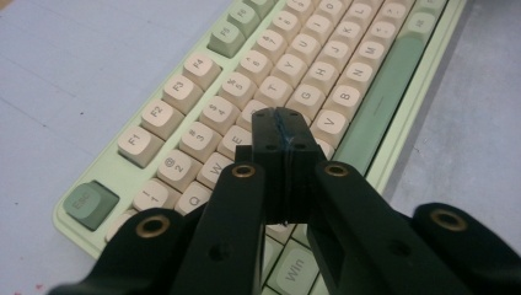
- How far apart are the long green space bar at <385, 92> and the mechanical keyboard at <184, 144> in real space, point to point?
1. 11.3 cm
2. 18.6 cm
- 1
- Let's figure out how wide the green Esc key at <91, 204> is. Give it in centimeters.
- 1.9 cm
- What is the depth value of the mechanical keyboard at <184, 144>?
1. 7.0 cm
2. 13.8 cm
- 2
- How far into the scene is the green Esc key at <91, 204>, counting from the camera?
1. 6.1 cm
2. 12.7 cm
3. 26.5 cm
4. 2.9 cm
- 2
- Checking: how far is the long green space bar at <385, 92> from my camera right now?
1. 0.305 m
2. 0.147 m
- 2
